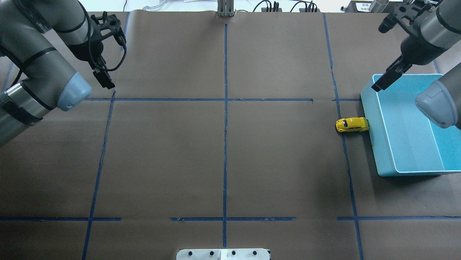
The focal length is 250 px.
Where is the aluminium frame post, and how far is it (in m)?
(225, 8), 0.993 m
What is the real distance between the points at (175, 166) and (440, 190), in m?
0.84
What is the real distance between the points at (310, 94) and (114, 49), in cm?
75.9
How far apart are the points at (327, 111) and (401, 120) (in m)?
0.25
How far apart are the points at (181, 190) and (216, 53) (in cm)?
52.5
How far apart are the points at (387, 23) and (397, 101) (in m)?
0.47
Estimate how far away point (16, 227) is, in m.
0.73
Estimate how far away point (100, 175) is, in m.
0.80
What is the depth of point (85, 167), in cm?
80.5
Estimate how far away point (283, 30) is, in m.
1.01
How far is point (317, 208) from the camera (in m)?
0.77
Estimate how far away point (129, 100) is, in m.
0.89
